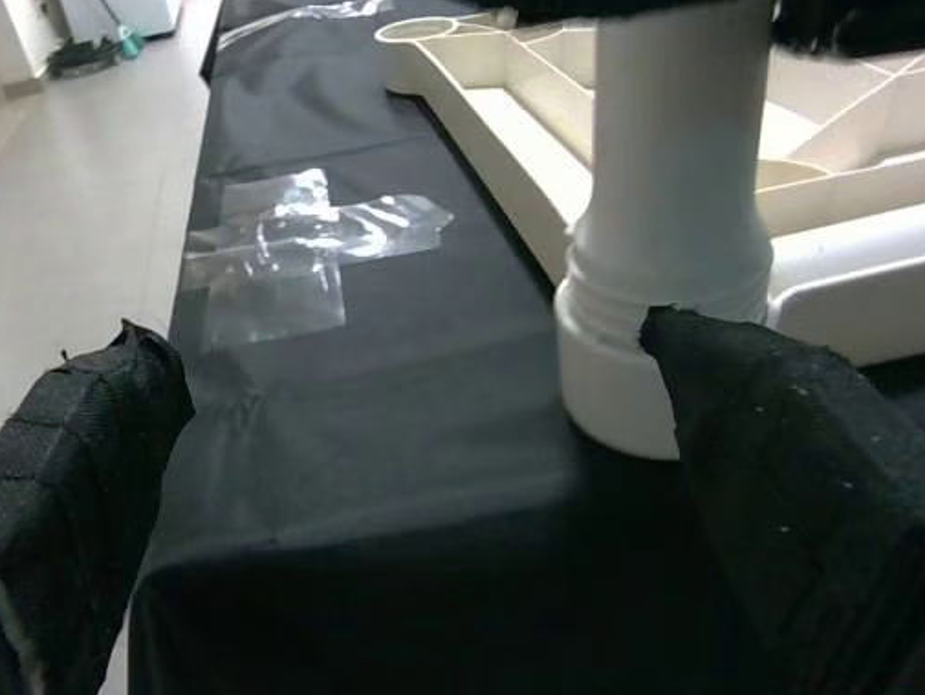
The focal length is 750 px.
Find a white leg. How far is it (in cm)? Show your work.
Pixel: (669, 231)
Opposite edges: (587, 214), (764, 233)
Span in pixels = sqrt((764 - 587)^2 + (233 - 214)^2) = 178 px
Actual span ≈ 4.2 cm
Distance = focal length * actual span / span in pixels = 750 * 4.2 / 178 = 17.7 cm
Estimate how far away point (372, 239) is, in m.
0.35
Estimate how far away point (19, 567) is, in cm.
6.2
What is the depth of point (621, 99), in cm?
16.8
